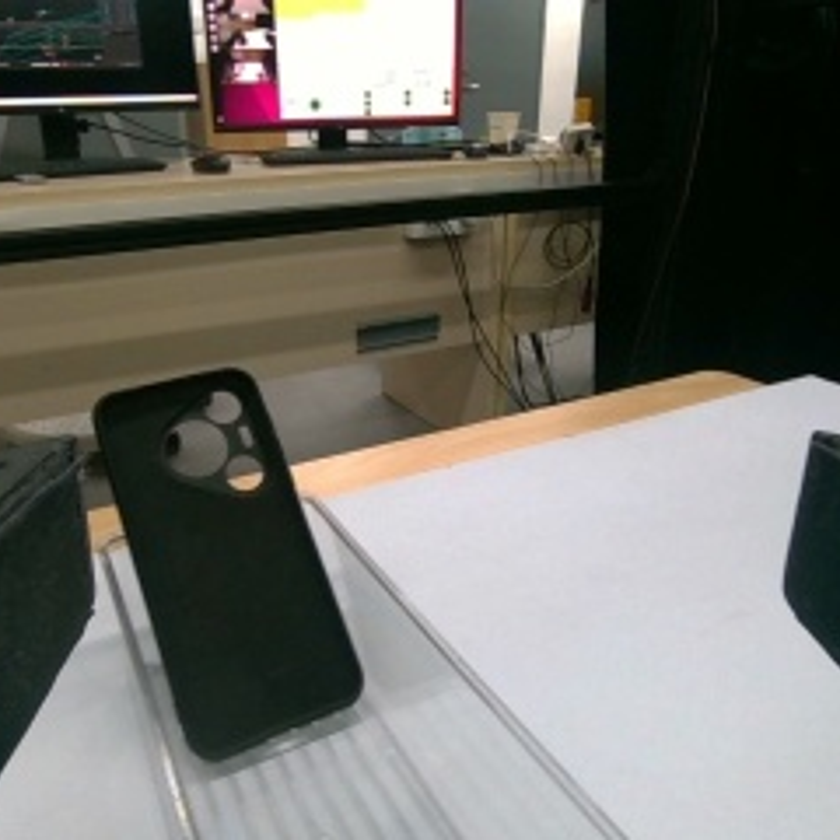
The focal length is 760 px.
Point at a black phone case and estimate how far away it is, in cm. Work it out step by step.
Location: (264, 670)
Opposite edges: (166, 383), (281, 728)
Size in the image = √((281 - 166)² + (728 - 383)²) = 364 px
Physical size ≈ 16.4 cm
Distance = focal length · physical size / size in the image = 760 · 16.4 / 364 = 34.2 cm
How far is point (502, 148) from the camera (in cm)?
189.6
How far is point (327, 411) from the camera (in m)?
2.289
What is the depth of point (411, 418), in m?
2.236
